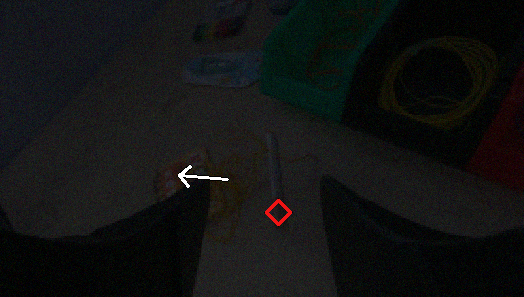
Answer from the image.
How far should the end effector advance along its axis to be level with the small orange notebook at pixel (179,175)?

Around 11.8 centimeters forward.

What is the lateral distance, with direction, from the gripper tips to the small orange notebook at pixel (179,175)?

Close to 11.6 centimeters left.

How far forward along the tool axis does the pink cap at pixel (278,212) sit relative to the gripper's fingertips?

About 5.0 centimeters, forward only.

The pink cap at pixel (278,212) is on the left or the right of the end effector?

Right, judging by the image.

